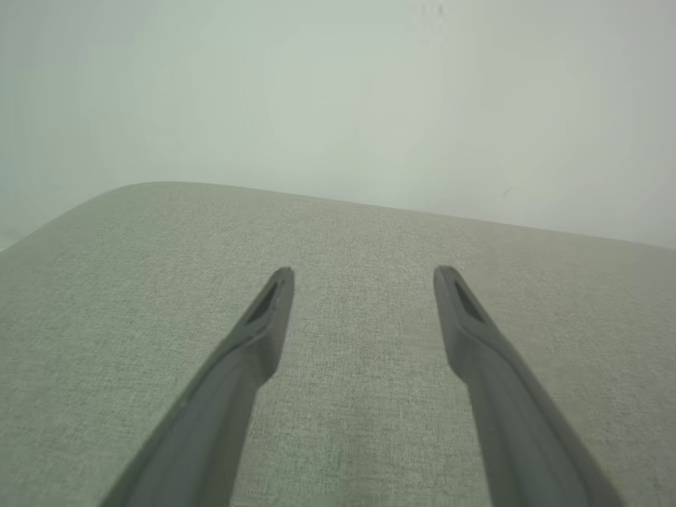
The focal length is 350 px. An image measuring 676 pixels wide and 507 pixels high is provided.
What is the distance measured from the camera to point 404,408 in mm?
192

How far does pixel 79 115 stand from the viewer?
58.3cm

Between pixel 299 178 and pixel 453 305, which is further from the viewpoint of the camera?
pixel 299 178

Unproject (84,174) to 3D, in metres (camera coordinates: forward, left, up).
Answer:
(0.633, 0.455, 0.143)

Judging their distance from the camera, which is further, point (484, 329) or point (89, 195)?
point (89, 195)

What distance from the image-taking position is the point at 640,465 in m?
0.171

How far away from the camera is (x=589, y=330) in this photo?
0.255 m

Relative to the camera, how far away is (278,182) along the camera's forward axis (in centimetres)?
61.6

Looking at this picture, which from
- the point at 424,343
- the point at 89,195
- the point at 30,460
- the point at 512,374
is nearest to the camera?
the point at 512,374

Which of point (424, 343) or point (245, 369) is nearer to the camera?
point (245, 369)

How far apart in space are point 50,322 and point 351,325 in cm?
20.4

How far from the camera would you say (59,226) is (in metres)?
0.354

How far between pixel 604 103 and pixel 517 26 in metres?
0.190

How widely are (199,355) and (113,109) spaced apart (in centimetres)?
54.6

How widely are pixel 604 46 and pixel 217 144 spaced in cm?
61.8

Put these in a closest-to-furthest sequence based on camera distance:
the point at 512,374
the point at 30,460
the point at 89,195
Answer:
the point at 512,374
the point at 30,460
the point at 89,195

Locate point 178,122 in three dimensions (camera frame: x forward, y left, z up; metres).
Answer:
(0.579, 0.261, 0.215)

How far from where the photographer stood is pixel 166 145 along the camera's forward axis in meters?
0.599

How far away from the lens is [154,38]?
521mm

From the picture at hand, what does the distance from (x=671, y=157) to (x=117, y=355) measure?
2.667 feet

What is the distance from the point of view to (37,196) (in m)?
0.662

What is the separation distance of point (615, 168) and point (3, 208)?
114.5cm

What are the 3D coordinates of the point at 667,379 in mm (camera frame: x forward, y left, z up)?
(219, -239, -91)
